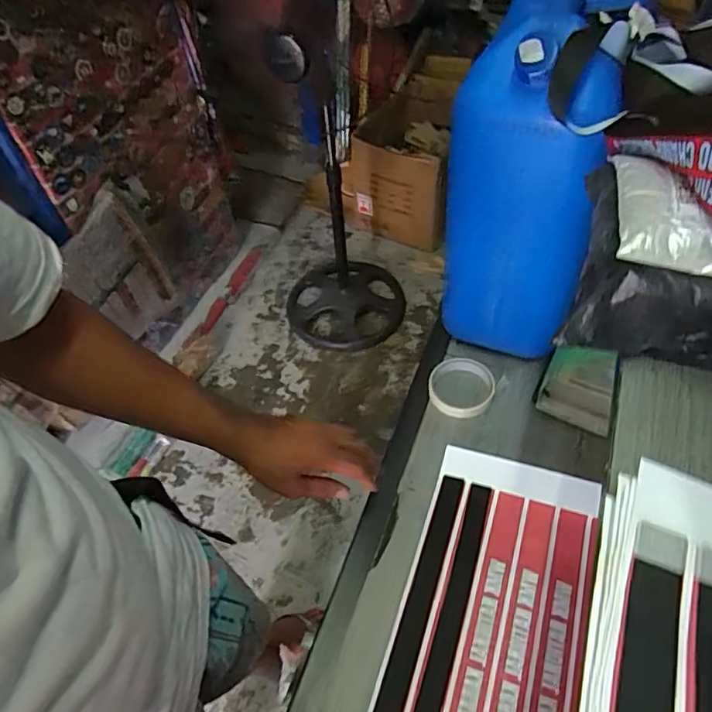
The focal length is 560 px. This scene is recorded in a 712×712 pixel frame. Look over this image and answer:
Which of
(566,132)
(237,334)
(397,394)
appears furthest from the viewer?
(237,334)

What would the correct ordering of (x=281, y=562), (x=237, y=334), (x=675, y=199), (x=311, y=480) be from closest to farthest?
(x=675, y=199) < (x=311, y=480) < (x=281, y=562) < (x=237, y=334)

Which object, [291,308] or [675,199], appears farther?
[291,308]

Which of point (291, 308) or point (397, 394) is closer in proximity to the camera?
point (397, 394)

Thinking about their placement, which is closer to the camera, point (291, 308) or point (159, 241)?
point (159, 241)

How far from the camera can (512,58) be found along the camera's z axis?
50.4 cm

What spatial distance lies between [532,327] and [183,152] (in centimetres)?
137.8

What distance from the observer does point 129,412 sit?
52.3 centimetres

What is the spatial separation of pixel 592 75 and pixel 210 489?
137.8 cm

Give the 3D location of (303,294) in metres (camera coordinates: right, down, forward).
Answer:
(-0.189, -0.223, 2.011)

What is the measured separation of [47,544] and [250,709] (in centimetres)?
115.6

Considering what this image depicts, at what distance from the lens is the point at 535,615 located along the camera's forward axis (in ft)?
1.903

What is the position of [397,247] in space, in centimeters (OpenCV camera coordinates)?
(16.1, -42.3, 216.2)

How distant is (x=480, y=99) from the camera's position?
549mm

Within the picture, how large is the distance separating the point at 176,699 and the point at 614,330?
460mm

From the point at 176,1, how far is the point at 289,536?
1506mm

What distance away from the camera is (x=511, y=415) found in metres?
0.739

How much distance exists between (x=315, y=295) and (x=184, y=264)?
45.9cm

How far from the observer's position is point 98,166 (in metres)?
1.431

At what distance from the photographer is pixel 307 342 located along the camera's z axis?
1.880 meters

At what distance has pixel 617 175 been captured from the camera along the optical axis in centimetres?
41.0

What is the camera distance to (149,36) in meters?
1.487

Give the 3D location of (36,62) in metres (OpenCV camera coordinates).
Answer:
(-0.701, -0.645, 1.221)
